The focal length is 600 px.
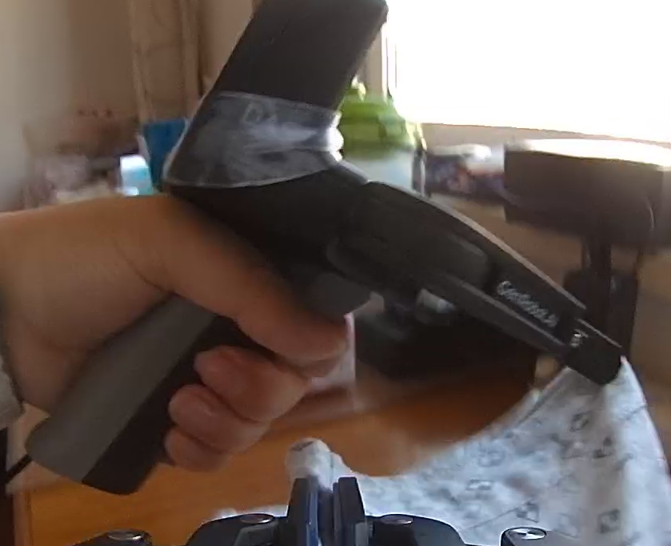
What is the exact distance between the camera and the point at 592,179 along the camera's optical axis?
376 millimetres

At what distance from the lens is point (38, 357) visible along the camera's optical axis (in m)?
0.177

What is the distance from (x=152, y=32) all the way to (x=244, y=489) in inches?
48.59

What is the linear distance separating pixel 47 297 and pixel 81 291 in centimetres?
1.4

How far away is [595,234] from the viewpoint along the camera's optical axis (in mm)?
382

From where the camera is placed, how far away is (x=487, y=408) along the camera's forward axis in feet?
1.153

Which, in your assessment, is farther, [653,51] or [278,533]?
[653,51]

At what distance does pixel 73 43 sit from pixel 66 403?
152.1cm

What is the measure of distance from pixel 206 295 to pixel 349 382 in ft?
0.797

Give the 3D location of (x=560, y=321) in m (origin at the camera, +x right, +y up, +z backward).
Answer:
(0.067, -0.013, -0.170)

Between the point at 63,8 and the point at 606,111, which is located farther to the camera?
the point at 63,8

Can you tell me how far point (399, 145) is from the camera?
0.518 metres

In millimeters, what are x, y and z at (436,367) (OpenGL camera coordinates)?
(71, -65, -413)

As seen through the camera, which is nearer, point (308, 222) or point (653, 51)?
point (308, 222)

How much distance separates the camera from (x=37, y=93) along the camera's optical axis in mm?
1398

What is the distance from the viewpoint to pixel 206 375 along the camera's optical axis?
6.51 inches

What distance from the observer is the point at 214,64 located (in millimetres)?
1208
